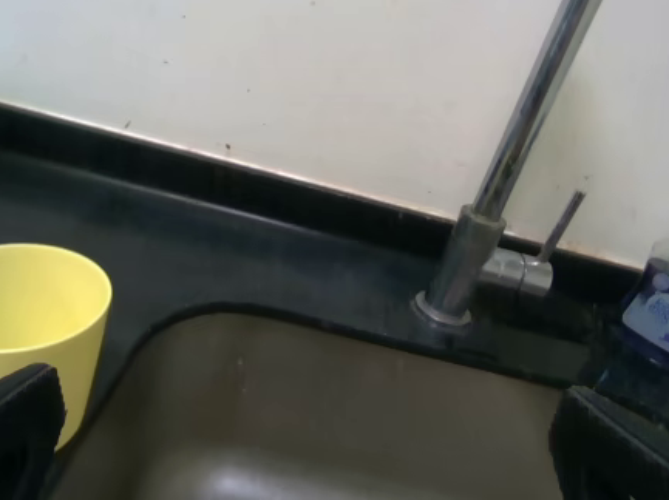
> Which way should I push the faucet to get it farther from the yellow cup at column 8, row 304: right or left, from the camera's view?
Right.
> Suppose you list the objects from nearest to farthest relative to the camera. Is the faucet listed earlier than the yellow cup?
No.
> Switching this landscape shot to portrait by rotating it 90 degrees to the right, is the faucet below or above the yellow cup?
Below.
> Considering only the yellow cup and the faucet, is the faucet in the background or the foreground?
The background.
